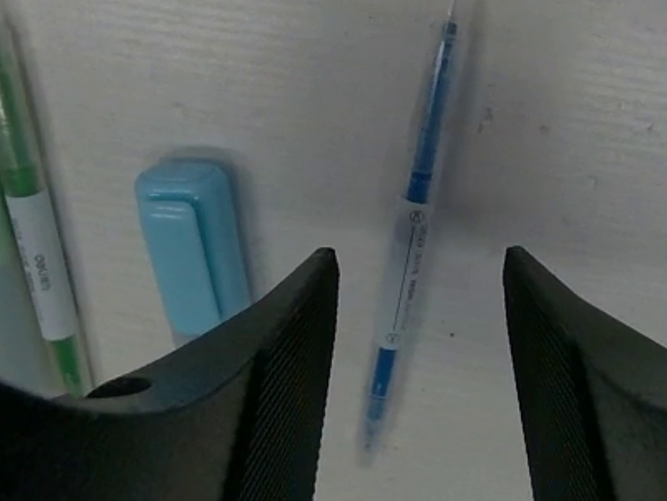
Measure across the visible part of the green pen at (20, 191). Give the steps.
Actual size ≈ 1.0 cm
Opposite edges: (5, 195), (45, 186)
Apparent size = √((45 - 5)² + (195 - 186)²) = 41 px
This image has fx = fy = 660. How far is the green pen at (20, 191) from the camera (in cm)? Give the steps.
Distance = focal length · actual size / apparent size = 660 · 1.0 / 41 = 16.1 cm
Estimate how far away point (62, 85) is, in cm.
16.0
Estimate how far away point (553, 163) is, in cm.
16.1
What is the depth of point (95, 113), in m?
0.16
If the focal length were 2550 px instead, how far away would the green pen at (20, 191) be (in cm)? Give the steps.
Distance = focal length · actual size / apparent size = 2550 · 1.0 / 41 = 62.2 cm
